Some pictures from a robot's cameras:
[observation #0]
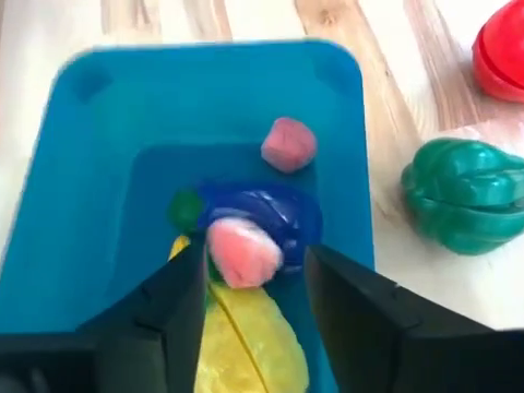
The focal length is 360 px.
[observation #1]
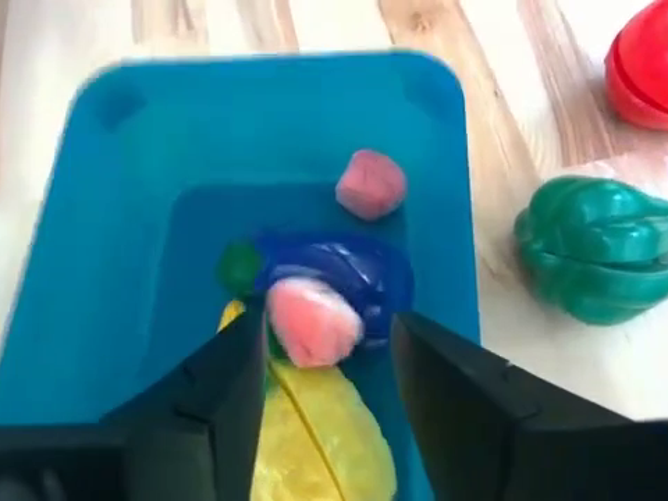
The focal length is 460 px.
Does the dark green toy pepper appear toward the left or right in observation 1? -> right
